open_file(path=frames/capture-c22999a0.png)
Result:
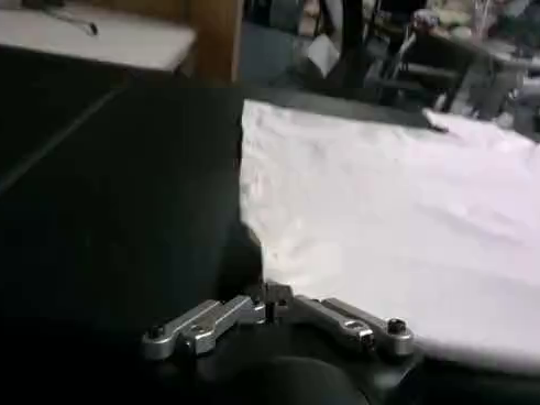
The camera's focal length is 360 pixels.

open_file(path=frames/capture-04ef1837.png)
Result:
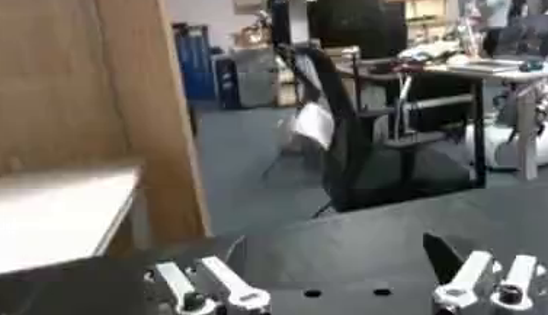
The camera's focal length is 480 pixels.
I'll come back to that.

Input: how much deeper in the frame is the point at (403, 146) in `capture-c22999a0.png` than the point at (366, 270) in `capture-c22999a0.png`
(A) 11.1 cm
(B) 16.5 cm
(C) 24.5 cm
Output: (C)
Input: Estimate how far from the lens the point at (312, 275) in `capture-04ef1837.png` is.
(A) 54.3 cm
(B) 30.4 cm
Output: (A)
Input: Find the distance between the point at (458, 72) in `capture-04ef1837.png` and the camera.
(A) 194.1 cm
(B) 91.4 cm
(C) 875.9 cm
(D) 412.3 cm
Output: (A)
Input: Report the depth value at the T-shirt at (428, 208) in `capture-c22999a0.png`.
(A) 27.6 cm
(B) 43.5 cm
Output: (B)
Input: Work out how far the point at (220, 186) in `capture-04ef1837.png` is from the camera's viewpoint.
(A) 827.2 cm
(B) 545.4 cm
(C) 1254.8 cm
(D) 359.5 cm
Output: (D)
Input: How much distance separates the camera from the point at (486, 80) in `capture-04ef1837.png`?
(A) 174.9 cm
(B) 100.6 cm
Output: (A)
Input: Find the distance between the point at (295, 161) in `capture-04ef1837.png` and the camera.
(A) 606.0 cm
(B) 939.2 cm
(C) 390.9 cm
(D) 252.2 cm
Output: (C)
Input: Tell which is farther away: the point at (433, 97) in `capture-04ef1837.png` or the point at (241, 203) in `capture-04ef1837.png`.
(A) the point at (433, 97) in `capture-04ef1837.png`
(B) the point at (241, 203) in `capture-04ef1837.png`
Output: (A)
